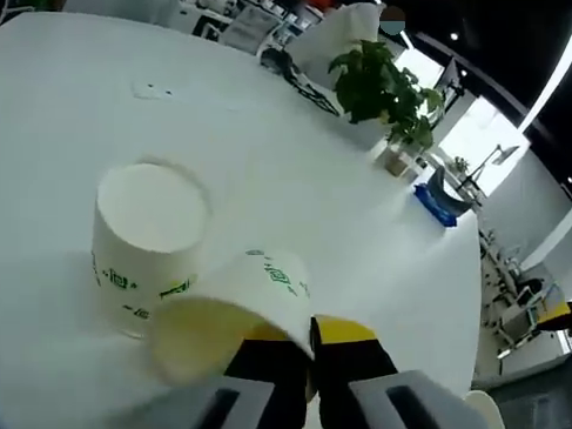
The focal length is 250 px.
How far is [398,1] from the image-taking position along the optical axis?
10.661ft

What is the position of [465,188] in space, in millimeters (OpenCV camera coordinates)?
(2406, -316, 2702)

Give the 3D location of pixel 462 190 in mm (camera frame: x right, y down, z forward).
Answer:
(2291, -277, 2651)

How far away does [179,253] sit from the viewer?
9.1 centimetres

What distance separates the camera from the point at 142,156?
0.219 metres

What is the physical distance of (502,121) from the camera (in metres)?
3.462

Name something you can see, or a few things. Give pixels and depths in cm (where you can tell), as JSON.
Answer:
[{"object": "potted plant", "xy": [378, 87], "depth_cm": 55.5}, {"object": "single cup", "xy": [274, 275]}, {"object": "round white table", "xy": [67, 94]}]

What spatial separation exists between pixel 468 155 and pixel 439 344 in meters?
5.441

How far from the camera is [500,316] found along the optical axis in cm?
225.1

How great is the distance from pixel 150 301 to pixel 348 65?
72.9 cm

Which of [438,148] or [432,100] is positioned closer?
[432,100]

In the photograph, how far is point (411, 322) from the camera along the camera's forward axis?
0.257m

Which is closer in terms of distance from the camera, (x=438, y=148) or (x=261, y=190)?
(x=261, y=190)

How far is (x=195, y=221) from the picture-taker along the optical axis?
0.336 feet

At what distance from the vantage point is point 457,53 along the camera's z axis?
133.56 inches

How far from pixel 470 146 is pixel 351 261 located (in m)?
5.518

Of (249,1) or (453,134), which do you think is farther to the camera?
(453,134)

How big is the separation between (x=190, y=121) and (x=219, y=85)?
0.210 meters
